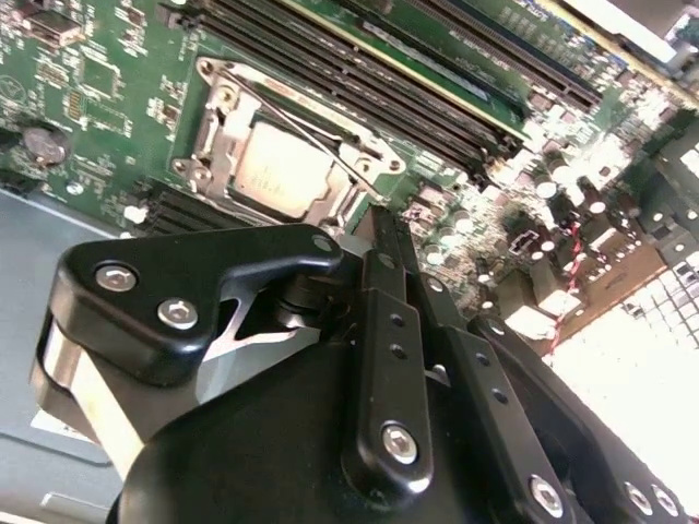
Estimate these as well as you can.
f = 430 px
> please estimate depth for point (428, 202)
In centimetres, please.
21.4 cm.
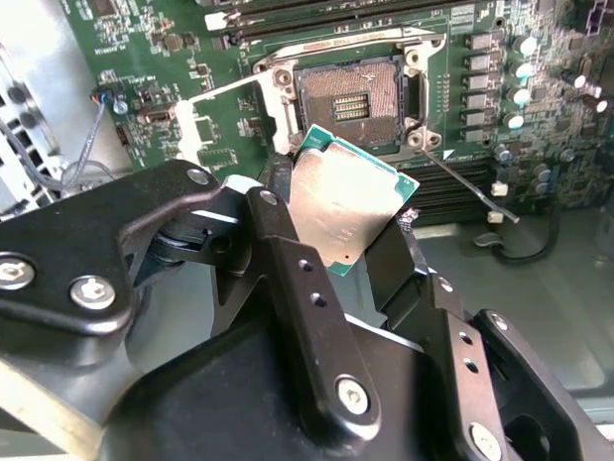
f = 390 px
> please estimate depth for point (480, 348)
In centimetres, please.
9.2 cm.
